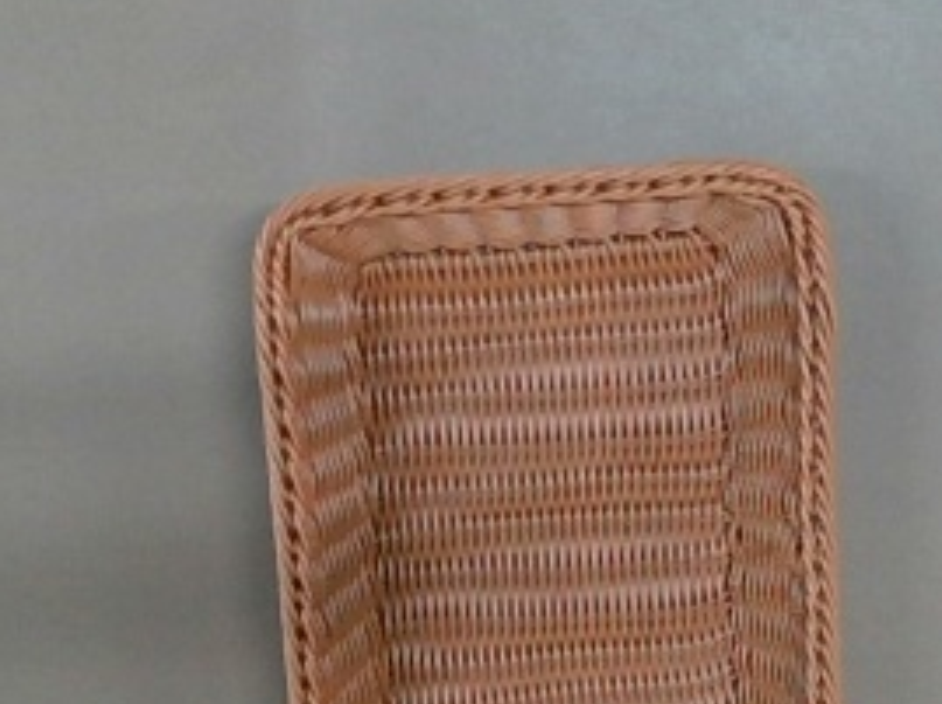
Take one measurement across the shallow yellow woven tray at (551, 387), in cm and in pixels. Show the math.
True size ≈ 24.0 cm
Edge pixels: (282, 564), (831, 531)
Apparent size = √((831 − 282)² + (564 − 531)²) = 550 px
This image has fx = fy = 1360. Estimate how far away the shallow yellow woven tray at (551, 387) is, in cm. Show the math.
Depth = focal length × true size / apparent size = 1360 × 24.0 / 550 = 59.3 cm
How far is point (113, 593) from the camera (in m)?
0.651
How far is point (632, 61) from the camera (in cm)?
61.9
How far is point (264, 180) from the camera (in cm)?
62.4
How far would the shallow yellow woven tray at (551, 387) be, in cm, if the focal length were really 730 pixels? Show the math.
Depth = focal length × true size / apparent size = 730 × 24.0 / 550 = 31.9 cm
